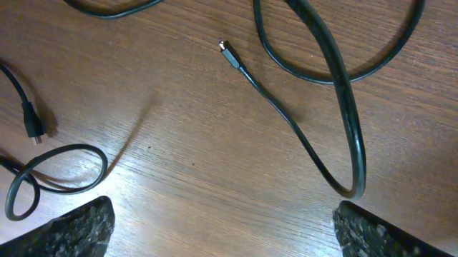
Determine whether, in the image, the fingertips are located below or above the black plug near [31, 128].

below

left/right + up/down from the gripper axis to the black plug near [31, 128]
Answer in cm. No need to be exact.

left by 24 cm / down by 5 cm

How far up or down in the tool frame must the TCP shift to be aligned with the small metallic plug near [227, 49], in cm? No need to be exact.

up by 4 cm

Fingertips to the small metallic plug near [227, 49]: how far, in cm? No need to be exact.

16 cm

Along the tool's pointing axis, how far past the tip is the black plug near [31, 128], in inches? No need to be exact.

7 in

